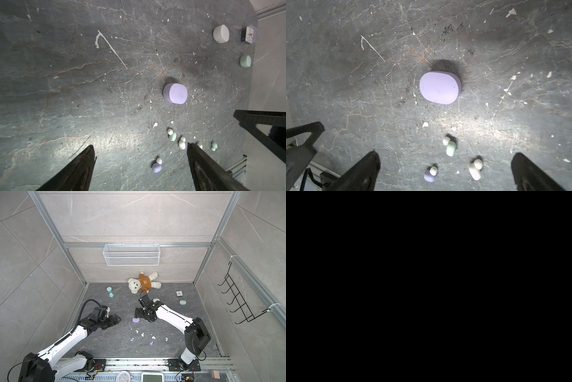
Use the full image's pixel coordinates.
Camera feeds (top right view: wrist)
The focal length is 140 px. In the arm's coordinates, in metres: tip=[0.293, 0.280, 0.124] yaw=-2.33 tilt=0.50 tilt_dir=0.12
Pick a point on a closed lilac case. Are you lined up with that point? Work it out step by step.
Closed lilac case: at (439, 87)
Spot straight below the gripper: (475, 105)
Offset right in the picture ≈ -0.045 m
Offset up in the picture ≈ 0.027 m
Picture right, in the arm's axes = (cos(yaw), sin(yaw)) = (cos(-2.33), sin(-2.33)) = (-0.688, -0.725)
Picture up, in the arm's axes = (-sin(yaw), cos(yaw)) = (0.725, -0.688)
Move = offset right * picture right + offset up * picture up = -0.045 * (-0.688, -0.725) + 0.027 * (0.725, -0.688) = (0.051, 0.014) m
Target = tip + move = (0.293, 0.280) + (0.051, 0.014) = (0.344, 0.294) m
Distance to move = sqrt(0.051^2 + 0.014^2) = 0.053 m
Lined up (within 0.02 m)? 0.053 >= 0.02, so no
